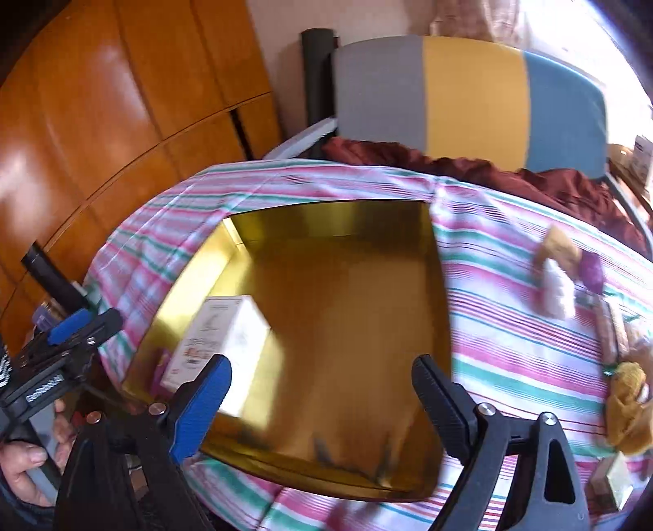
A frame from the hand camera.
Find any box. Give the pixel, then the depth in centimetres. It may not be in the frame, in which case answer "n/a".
(228, 335), 18.6 centimetres

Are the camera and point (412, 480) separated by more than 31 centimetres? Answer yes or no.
No

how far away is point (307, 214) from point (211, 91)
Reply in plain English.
About 106.2 centimetres, straight-line.

